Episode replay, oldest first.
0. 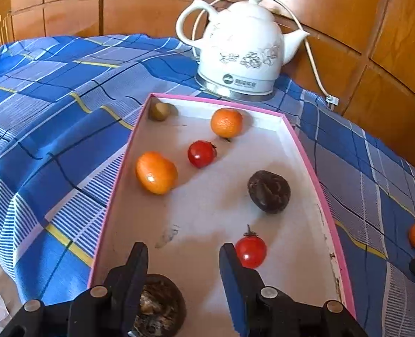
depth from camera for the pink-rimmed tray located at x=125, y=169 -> 19.1 cm.
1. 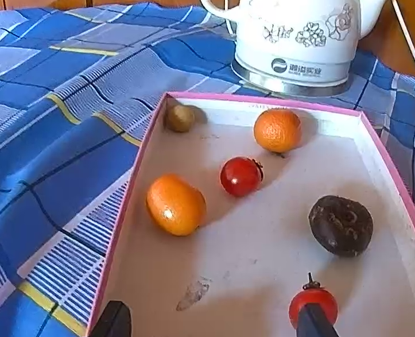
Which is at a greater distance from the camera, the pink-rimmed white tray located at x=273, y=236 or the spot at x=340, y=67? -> The spot at x=340, y=67.
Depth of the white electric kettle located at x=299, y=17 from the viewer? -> 34.5 cm.
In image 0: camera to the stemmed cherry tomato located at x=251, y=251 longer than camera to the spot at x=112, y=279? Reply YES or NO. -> YES.
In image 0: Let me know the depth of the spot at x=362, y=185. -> 29.3 cm.
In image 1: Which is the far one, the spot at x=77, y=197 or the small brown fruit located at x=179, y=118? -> The small brown fruit located at x=179, y=118.
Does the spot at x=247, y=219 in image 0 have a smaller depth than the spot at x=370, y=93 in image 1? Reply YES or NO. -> YES.
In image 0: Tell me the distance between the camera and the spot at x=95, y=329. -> 4.9 cm.
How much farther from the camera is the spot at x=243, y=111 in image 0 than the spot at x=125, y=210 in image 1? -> 9.9 cm.
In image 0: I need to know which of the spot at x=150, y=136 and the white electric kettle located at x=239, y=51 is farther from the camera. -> The white electric kettle located at x=239, y=51.
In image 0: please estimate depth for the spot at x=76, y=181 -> 19.3 cm.
